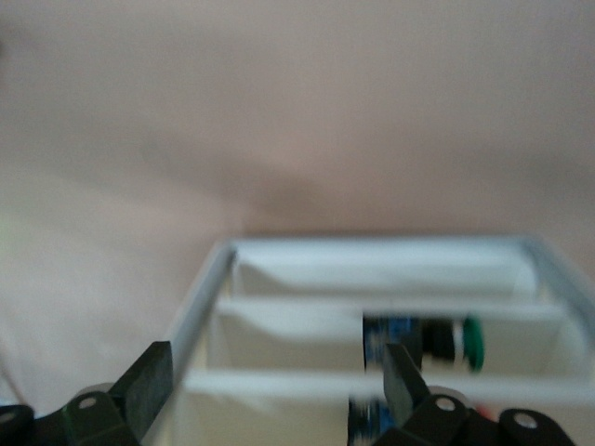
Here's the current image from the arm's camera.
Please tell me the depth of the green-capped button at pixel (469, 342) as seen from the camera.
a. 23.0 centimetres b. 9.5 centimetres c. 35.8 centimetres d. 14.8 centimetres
a

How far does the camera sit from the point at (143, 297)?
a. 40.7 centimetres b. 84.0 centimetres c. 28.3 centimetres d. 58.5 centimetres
a

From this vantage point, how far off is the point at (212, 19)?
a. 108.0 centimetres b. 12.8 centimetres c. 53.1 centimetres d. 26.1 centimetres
d

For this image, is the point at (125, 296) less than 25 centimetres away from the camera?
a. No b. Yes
a

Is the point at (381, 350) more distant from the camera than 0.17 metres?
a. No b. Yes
b

